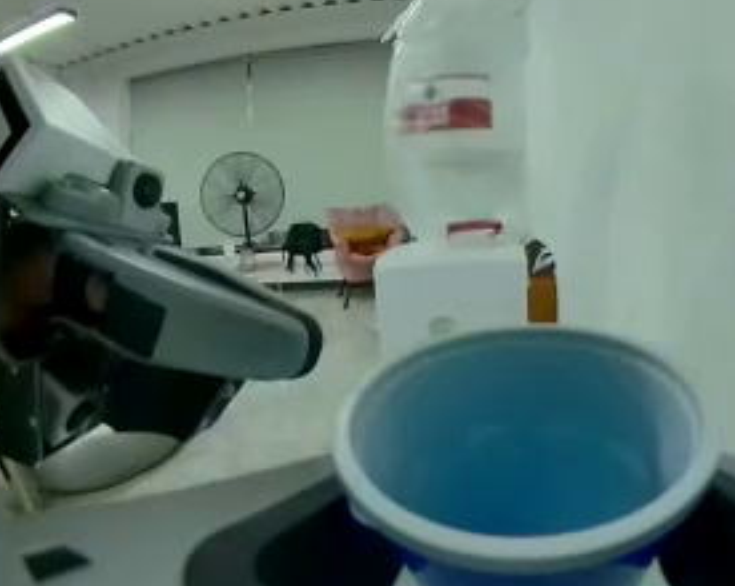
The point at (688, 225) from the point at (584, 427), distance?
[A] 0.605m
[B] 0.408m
A
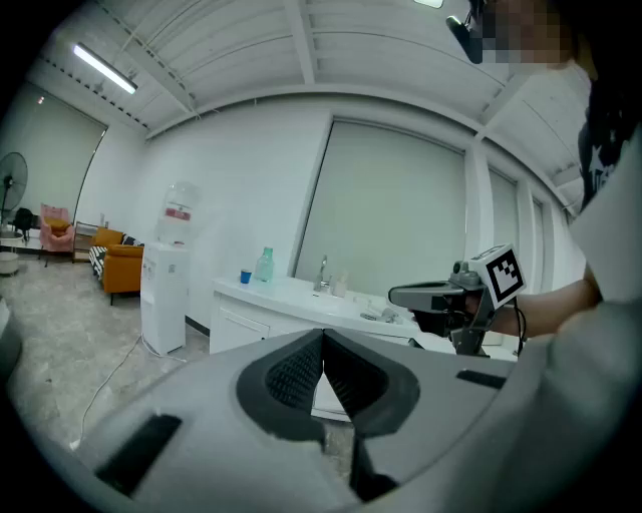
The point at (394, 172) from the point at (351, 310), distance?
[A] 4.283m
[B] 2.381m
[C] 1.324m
C
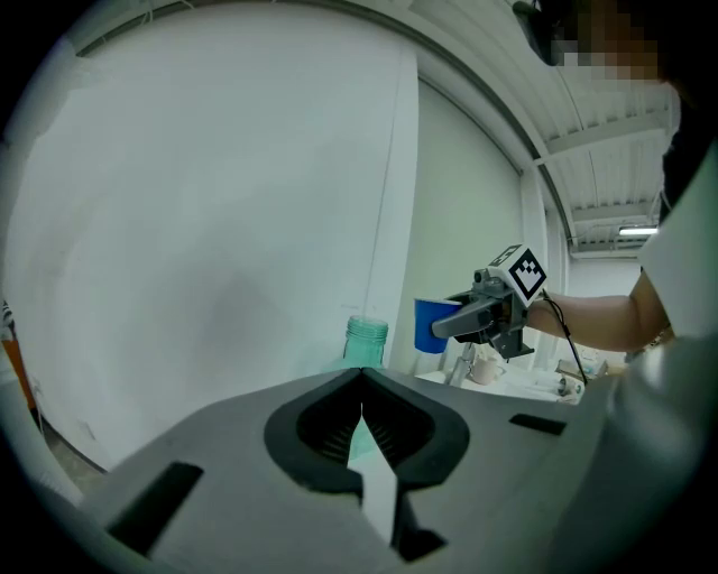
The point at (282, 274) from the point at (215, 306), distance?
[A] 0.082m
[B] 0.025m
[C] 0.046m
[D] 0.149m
D
